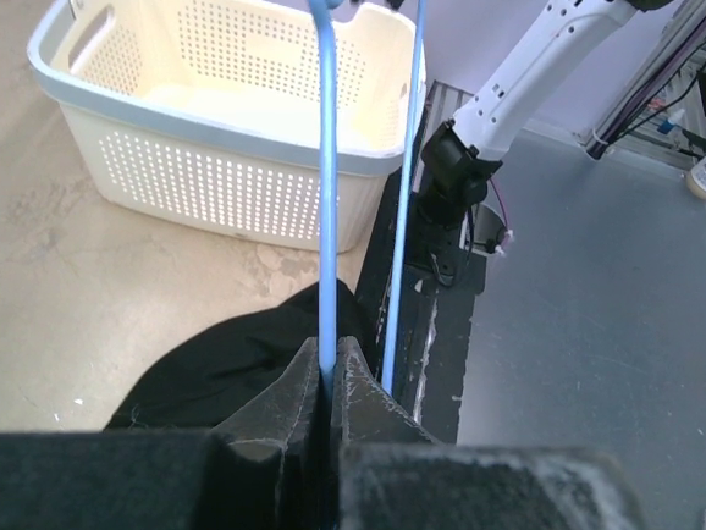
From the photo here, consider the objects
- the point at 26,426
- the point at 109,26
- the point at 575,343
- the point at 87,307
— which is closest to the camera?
the point at 26,426

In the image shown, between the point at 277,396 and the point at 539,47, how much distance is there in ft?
1.543

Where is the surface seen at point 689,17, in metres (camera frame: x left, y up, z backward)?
(-0.456, 0.335, -0.633)

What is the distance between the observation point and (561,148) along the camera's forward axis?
2.684 feet

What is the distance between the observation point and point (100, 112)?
43.1cm

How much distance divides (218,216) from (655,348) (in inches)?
23.38

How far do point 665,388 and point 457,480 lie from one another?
705 millimetres

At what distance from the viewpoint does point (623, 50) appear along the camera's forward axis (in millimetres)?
711

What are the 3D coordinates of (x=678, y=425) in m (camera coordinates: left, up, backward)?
(-0.401, -0.198, -0.572)

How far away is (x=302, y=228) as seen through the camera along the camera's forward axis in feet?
1.814

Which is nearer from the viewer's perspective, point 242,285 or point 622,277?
point 242,285

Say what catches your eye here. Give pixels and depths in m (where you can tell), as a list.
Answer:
- dark cloth [232,362]: 0.455 m
- hanger [325,215]

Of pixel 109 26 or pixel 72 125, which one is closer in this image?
pixel 72 125

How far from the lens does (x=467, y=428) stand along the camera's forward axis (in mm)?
518

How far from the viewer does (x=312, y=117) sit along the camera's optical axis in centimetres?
71.2

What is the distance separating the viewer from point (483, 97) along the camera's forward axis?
0.512 meters

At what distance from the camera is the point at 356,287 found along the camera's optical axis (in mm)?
593

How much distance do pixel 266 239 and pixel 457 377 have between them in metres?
0.279
